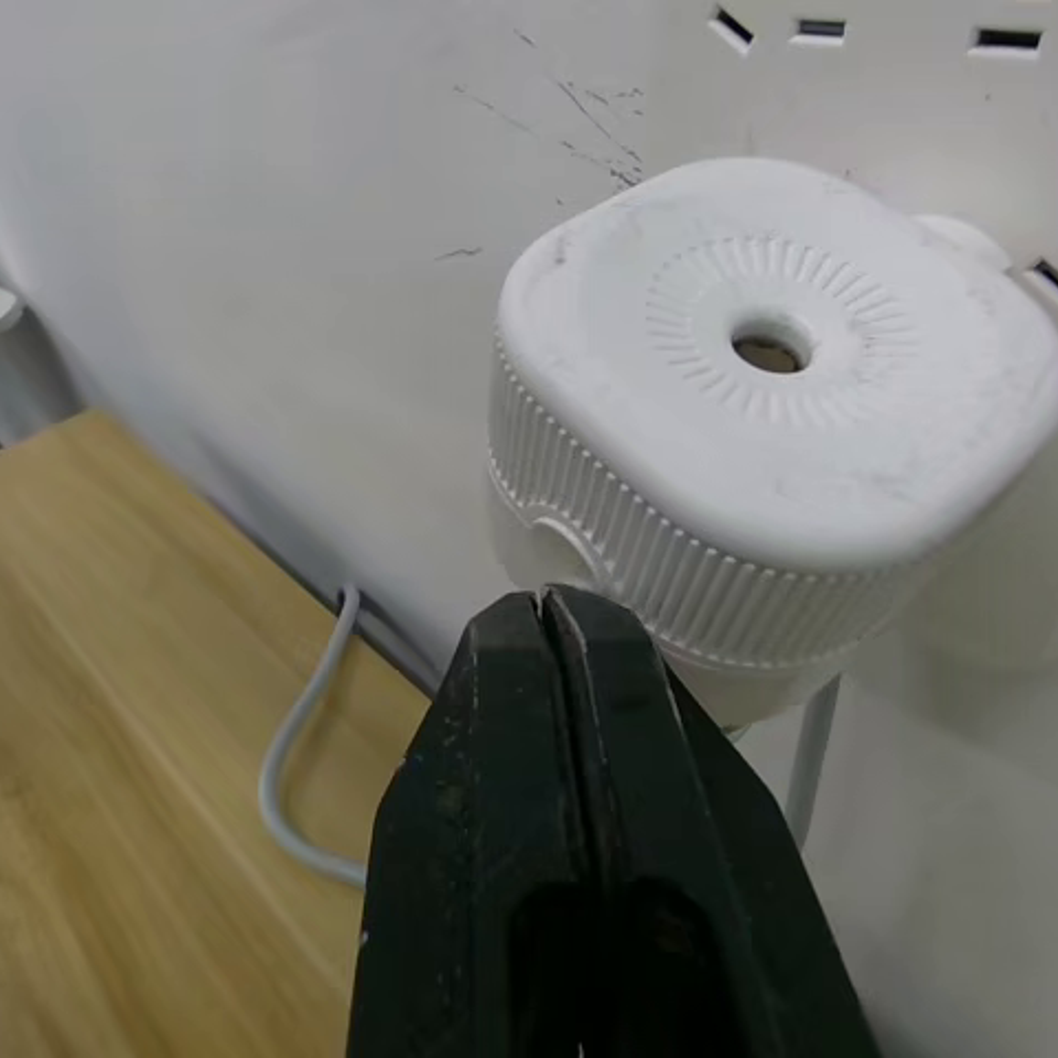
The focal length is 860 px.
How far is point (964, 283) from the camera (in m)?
0.097
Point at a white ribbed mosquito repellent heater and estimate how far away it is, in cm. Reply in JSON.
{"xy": [770, 380], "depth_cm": 9.3}
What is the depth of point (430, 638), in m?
0.393
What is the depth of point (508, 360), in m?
0.097
